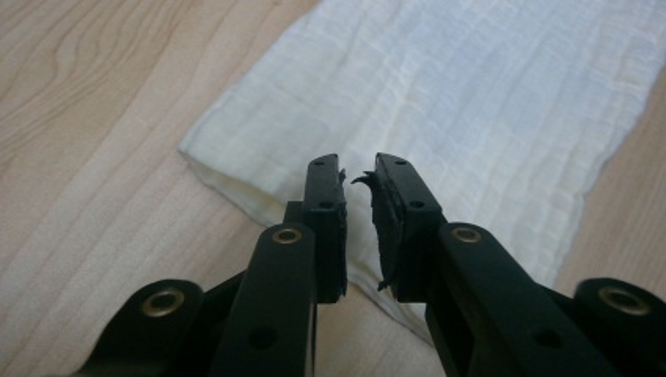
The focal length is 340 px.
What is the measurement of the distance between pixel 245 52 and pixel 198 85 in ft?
0.082

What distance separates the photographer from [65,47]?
0.139m

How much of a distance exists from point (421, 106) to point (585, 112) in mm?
78

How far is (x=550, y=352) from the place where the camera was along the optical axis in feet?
0.152

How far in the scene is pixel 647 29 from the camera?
0.176m

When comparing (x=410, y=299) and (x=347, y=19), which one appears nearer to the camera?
(x=410, y=299)

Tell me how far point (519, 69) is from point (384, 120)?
0.238 feet

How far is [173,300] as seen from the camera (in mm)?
61

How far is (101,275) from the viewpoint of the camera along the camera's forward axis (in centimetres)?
11.6

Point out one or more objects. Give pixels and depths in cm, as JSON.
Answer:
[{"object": "cloth", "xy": [473, 95], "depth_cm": 15.2}]

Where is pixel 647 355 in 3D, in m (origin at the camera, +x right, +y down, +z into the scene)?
(0.045, 0.024, 0.048)

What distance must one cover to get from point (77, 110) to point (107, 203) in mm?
41

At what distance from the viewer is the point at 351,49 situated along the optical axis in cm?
15.3

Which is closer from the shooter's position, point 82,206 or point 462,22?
point 82,206

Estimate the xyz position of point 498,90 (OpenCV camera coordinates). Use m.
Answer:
(0.075, -0.045, 0.154)

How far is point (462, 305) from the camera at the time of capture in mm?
63

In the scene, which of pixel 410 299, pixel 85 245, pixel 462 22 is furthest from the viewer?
pixel 462 22

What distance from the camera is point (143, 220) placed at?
12.3 centimetres
